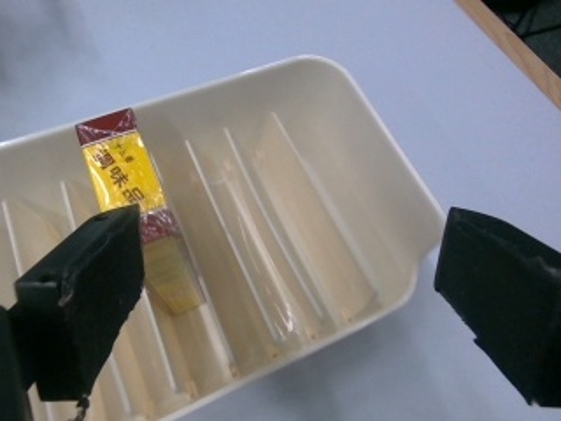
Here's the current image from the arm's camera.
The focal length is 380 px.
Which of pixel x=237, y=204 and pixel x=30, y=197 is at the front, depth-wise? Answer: pixel x=30, y=197
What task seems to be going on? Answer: Picking or placing a small item
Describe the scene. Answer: A cream plastic tray with raised ridges sits on a pale bluish surface, holding a small yellow and dark red box with Chinese characters on it. Two black gripper fingers reach in from the left and right sides. A wooden edge is visible in the top right corner.
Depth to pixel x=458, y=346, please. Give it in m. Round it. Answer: 0.26 meters
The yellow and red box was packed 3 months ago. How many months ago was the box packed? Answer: It was packed 3 months ago.
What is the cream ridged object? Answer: It is a plastic tray with raised dividers.
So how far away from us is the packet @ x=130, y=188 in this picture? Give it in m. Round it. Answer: 0.13 meters
